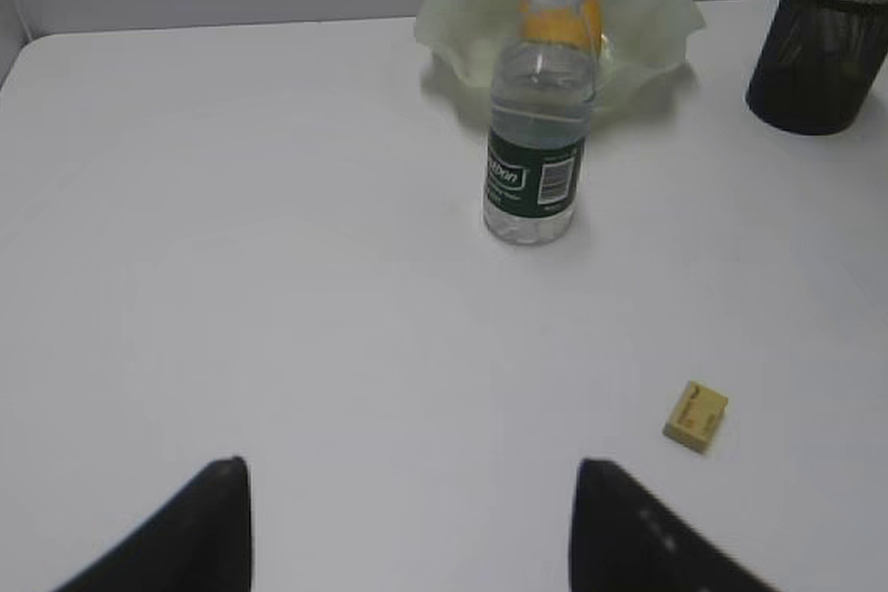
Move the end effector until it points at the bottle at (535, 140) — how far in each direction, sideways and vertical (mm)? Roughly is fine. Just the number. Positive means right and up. (76, 9)
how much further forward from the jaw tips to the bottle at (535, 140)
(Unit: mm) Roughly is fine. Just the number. 340
